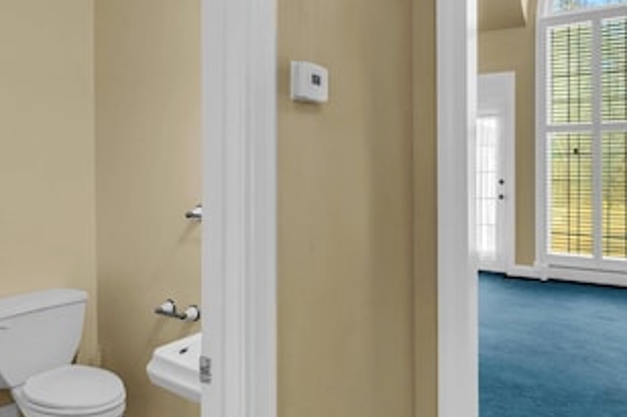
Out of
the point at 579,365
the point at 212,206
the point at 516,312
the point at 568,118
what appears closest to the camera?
the point at 212,206

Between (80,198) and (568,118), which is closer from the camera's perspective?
(80,198)

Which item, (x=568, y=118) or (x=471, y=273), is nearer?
(x=471, y=273)

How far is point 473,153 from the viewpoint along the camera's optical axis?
1906 millimetres

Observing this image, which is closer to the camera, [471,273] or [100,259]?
[471,273]

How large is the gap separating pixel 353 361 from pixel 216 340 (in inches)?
21.2

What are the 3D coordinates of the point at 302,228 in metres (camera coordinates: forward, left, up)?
(1.37, 0.03, -0.04)

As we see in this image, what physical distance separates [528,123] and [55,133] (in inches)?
198

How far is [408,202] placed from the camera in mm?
1895

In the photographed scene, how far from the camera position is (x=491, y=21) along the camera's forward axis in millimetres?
6130

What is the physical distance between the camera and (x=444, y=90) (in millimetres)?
1837

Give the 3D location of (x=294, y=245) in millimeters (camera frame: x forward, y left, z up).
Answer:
(1341, 49, -82)

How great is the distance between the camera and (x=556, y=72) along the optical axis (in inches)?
236

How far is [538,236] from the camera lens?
245 inches

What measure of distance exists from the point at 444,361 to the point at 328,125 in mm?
920

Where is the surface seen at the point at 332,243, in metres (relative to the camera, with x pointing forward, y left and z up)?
(1.49, -0.05, -0.08)

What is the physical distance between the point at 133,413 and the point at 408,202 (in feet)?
5.72

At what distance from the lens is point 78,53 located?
104 inches

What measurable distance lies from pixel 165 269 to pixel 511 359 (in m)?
2.38

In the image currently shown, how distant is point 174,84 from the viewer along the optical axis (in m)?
2.45

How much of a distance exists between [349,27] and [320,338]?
32.4 inches

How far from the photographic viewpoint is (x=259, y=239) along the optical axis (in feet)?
3.91

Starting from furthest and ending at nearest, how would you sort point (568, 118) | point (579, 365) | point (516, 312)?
point (568, 118)
point (516, 312)
point (579, 365)
